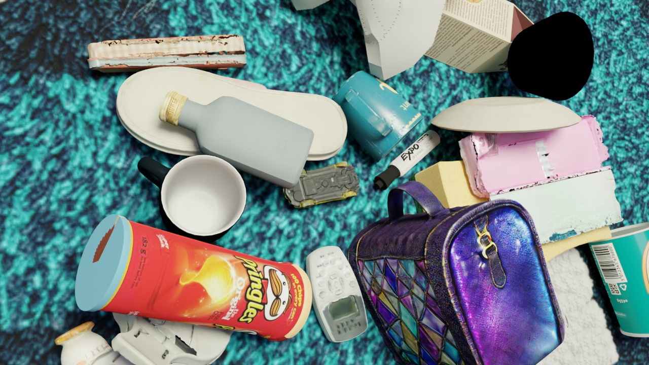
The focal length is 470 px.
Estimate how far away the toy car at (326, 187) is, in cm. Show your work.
Edges: (284, 194), (357, 176)
True size: about 9.7 cm
Apparent size = sqrt((357 - 284)^2 + (194 - 176)^2) = 75 px
Distance from the camera = focal length * true size / apparent size = 470 * 9.7 / 75 = 60.8 cm
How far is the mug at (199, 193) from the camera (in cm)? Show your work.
Edges: (140, 172), (238, 172)
True size: about 10.7 cm
Apparent size = 238 - 140 = 98 px
Distance from the camera = focal length * true size / apparent size = 470 * 10.7 / 98 = 51.3 cm
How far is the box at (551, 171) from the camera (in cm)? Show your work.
Edges: (469, 183), (608, 154)
True size: about 18.9 cm
Apparent size = sqrt((608 - 469)^2 + (183 - 154)^2) = 142 px
Distance from the camera = focal length * true size / apparent size = 470 * 18.9 / 142 = 62.6 cm
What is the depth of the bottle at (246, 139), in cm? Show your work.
Edges: (163, 101), (305, 162)
True size: about 17.0 cm
Apparent size = sqrt((305 - 163)^2 + (162 - 101)^2) = 155 px
Distance from the camera = focal length * true size / apparent size = 470 * 17.0 / 155 = 51.5 cm
